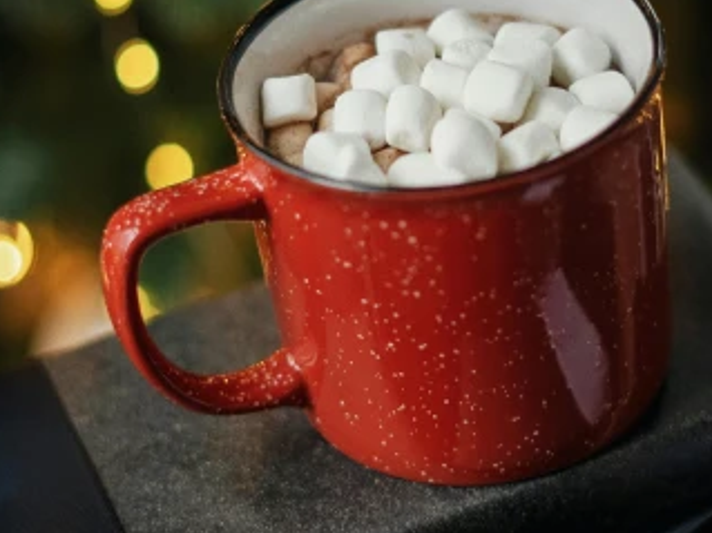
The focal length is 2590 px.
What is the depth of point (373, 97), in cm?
52.2
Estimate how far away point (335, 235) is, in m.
0.503
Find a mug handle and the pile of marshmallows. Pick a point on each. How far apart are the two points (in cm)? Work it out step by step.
Mug handle: at (128, 306), depth ≈ 52.3 cm
Pile of marshmallows: at (447, 101), depth ≈ 52.1 cm
Offset across the image ≈ 7.7 cm
Depth offset = 52.3 - 52.1 = 0.2 cm
Straight-line distance = sqrt(offset across the image^2 + depth offset^2) = sqrt(7.7^2 + 0.2^2) = 7.7 cm
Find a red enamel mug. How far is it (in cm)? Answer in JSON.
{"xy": [436, 266], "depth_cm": 50.0}
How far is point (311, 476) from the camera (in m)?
0.549
